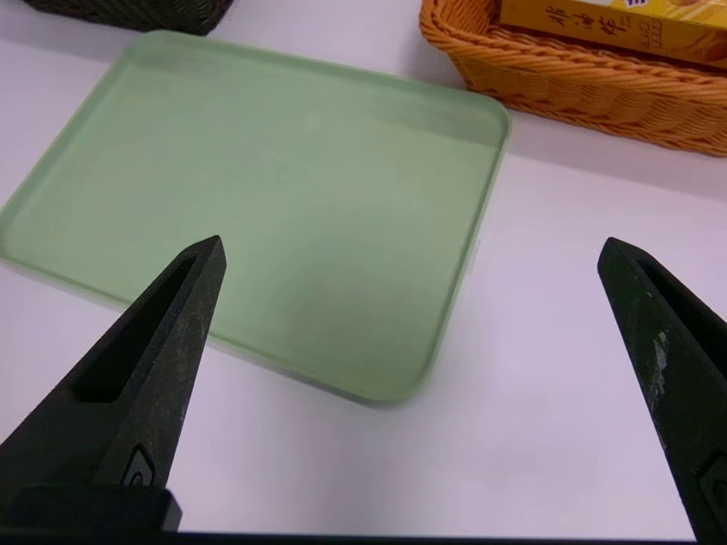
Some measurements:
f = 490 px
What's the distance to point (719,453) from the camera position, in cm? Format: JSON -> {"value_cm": 7.3}
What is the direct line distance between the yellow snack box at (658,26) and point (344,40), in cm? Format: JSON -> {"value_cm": 26.7}
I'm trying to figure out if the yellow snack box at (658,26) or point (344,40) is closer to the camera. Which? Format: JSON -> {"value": "yellow snack box at (658,26)"}
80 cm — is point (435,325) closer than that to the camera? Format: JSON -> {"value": true}
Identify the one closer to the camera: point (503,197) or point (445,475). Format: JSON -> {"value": "point (445,475)"}
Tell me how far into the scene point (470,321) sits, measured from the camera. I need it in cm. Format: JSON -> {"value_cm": 34.4}
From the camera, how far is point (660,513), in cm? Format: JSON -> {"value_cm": 28.1}
